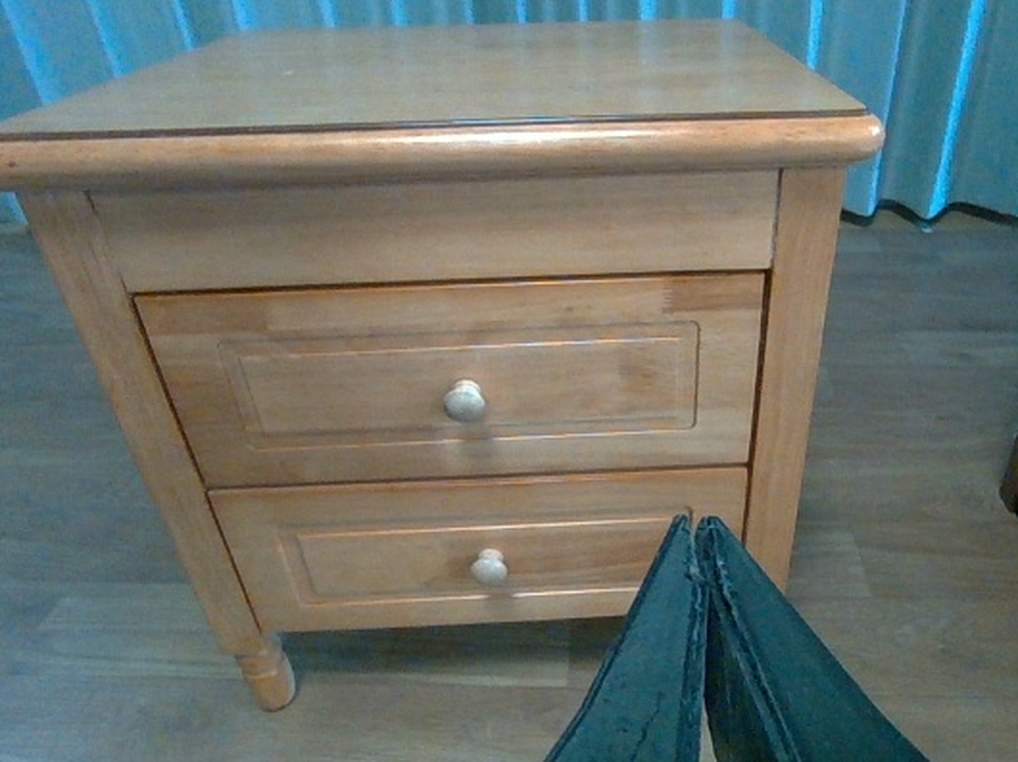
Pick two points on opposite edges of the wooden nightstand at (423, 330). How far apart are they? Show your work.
Real size ≈ 45.2 cm
Edge pixels: (117, 406), (836, 229)
Apparent size = sqrt((836 - 117)^2 + (406 - 229)^2) = 740 px
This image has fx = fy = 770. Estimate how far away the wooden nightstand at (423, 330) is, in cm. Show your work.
Depth = focal length * real size / apparent size = 770 * 45.2 / 740 = 47.0 cm
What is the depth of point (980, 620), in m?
0.735
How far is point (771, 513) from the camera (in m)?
0.555
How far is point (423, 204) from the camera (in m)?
0.415
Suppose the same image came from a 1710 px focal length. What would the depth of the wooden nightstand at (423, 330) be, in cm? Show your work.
Depth = focal length * real size / apparent size = 1710 * 45.2 / 740 = 104.4 cm
